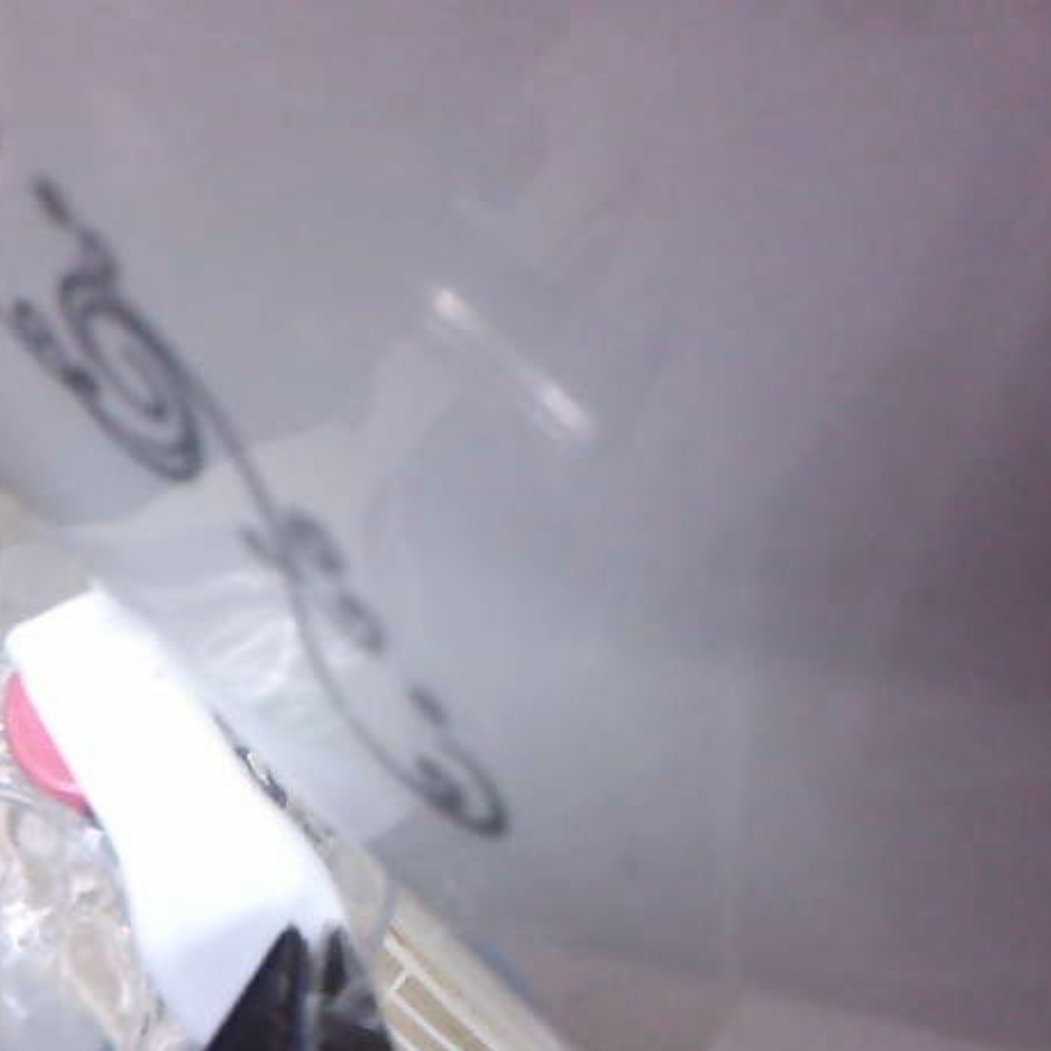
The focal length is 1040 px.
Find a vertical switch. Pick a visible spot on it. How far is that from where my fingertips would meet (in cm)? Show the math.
Where the fingertips would meet: at (303, 951), depth ≈ 9.6 cm
Vertical switch: at (147, 791), depth ≈ 9.6 cm
Ahead = object depth - fingertip depth = 9.6 - 9.6 = 0.0 cm
Right of the fingertips ≈ -1.4 cm
Down from the fingertips ≈ -1.5 cm
Distance = √(ahead² + right² + down²) = √(0.0² + (-1.4)² + (-1.5)²) = 2.1 cm
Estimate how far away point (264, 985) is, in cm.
8.6
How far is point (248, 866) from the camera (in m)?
0.093
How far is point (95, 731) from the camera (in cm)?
10.0
